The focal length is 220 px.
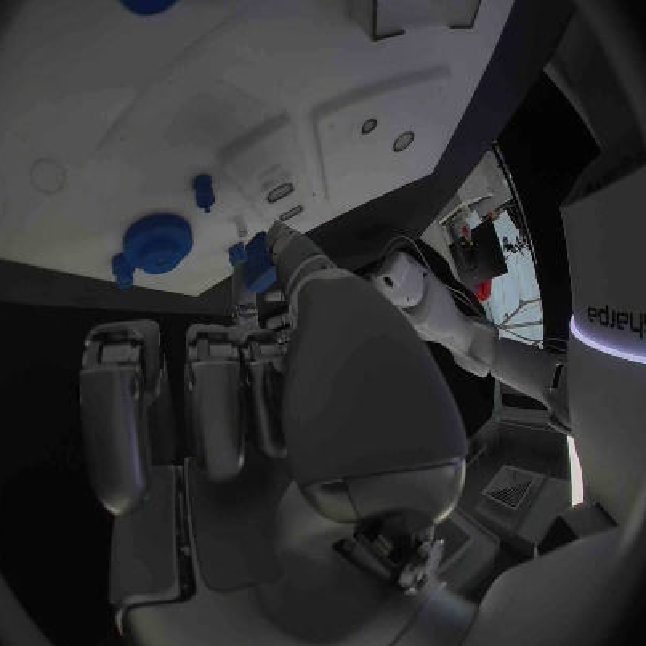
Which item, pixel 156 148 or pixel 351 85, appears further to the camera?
pixel 351 85

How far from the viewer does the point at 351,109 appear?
119 mm

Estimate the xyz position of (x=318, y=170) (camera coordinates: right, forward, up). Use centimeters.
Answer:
(-0.2, 17.3, 10.9)

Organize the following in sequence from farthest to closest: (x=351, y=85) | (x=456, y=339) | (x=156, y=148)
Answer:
1. (x=456, y=339)
2. (x=351, y=85)
3. (x=156, y=148)

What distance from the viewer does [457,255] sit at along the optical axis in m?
1.518

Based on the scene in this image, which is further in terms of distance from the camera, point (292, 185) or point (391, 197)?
point (391, 197)

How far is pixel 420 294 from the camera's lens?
0.376 m

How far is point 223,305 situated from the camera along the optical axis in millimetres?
409

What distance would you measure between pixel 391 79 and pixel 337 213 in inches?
6.50

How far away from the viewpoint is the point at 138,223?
0.384 ft

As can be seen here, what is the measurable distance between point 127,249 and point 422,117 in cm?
26.5

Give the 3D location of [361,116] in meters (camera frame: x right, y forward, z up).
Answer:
(0.032, 0.126, 0.118)

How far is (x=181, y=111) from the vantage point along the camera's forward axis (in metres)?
0.073

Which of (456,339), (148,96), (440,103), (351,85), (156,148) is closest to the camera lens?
(148,96)

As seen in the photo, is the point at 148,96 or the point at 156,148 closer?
the point at 148,96

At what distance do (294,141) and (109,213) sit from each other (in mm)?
140

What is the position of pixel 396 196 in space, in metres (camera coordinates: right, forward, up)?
(0.116, 0.298, 0.152)

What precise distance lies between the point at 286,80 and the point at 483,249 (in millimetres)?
1746

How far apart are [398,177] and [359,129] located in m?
0.117

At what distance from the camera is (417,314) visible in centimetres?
39.3

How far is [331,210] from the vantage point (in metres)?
0.252

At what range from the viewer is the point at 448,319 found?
414mm

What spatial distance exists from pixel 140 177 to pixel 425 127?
0.237 m
